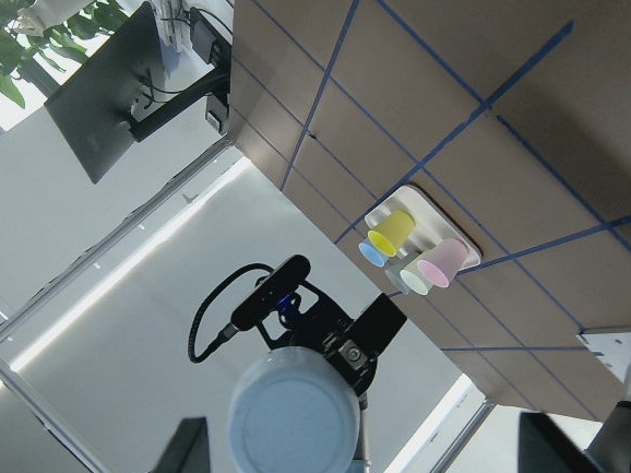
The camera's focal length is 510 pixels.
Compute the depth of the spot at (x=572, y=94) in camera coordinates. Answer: Approx. 58.8 centimeters
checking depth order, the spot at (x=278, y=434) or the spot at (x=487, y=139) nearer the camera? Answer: The spot at (x=278, y=434)
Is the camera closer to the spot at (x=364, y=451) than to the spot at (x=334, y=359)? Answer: Nope
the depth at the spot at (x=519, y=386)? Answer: Approx. 134.3 centimeters
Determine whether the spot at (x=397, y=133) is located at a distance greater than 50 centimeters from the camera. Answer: Yep
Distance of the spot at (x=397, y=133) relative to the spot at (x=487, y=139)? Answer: Approx. 19.5 centimeters
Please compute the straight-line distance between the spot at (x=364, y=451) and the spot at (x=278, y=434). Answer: Approx. 25.3 centimeters
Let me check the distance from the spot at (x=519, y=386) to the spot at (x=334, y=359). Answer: Approx. 118.6 centimeters
